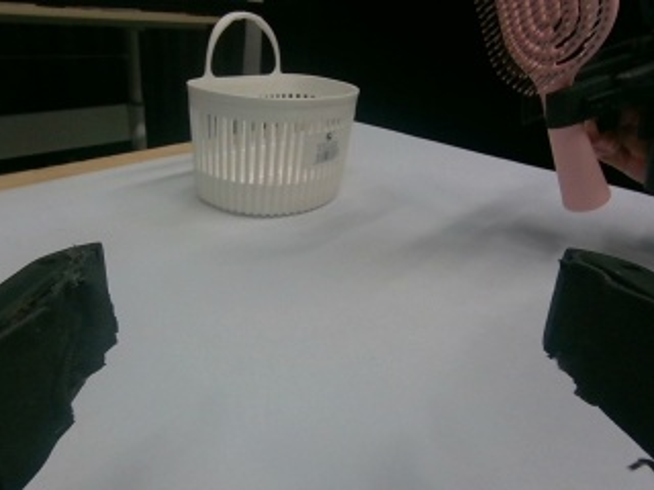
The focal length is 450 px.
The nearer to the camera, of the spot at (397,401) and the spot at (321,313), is the spot at (397,401).
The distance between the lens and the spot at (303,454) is 7.2 in.
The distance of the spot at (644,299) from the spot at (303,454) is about 5.8 in.
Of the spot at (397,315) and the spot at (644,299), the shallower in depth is the spot at (644,299).
